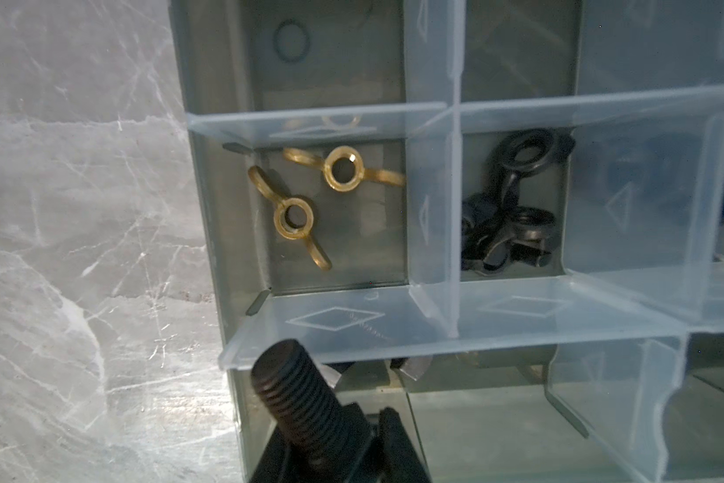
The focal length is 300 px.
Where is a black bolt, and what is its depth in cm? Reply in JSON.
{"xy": [291, 387], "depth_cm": 6.8}
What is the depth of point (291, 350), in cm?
7.0
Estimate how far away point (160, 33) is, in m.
0.126
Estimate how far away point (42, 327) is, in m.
0.154
